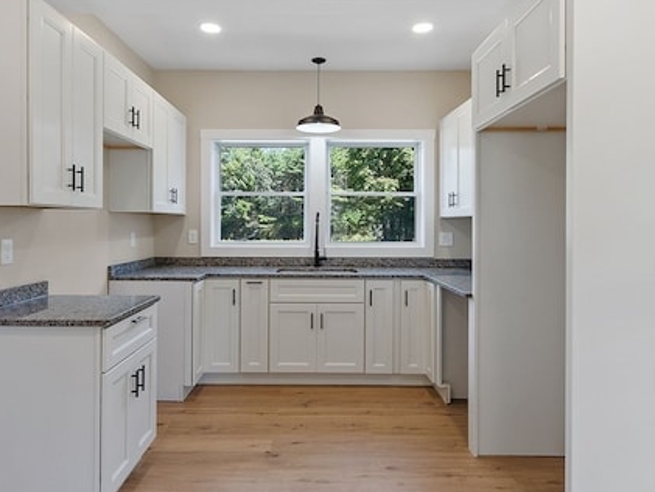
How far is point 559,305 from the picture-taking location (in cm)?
278

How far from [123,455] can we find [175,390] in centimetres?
133

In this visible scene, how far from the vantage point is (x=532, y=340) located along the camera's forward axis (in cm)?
278

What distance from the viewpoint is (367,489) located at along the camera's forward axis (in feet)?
8.09

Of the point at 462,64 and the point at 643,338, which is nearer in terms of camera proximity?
the point at 643,338

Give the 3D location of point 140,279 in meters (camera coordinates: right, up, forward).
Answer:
(-1.32, -0.23, 3.53)

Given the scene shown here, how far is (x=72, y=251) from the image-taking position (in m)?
2.95

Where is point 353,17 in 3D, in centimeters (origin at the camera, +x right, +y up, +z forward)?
(17, 149, 321)

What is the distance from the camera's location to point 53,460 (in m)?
2.04

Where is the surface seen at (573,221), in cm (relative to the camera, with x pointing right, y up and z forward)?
(83, 8, 171)

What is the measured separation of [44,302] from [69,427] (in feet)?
2.31

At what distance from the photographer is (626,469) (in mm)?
1742

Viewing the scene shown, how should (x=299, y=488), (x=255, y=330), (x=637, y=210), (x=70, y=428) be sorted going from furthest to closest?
(x=255, y=330) > (x=299, y=488) > (x=70, y=428) > (x=637, y=210)

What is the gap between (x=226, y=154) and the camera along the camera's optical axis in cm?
450

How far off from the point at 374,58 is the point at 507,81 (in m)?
1.98

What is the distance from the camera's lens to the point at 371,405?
11.8 feet

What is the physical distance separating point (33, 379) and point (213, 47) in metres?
2.68

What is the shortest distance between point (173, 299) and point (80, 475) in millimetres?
1608

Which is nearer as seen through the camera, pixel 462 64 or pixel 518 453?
pixel 518 453

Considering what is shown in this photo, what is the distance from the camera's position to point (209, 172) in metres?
4.34

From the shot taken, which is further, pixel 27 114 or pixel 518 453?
pixel 518 453

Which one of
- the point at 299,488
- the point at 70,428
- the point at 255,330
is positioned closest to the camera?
the point at 70,428

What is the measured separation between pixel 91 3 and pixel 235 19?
0.99 metres
